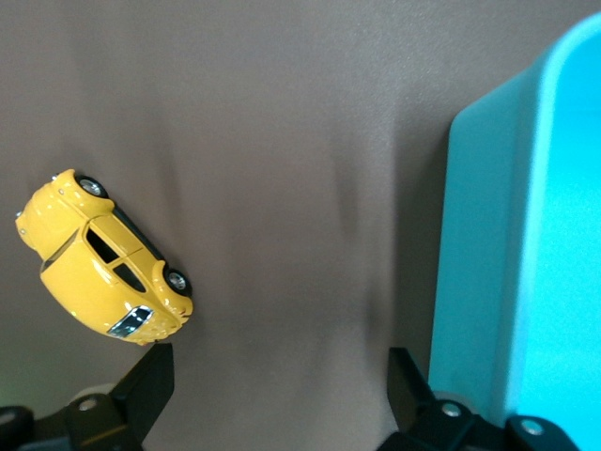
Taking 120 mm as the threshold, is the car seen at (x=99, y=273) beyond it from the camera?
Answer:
yes
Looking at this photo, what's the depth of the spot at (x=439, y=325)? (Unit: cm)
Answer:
17.9
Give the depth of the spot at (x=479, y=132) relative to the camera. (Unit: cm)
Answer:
12.9
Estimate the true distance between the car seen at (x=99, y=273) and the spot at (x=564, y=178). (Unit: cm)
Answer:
23.4
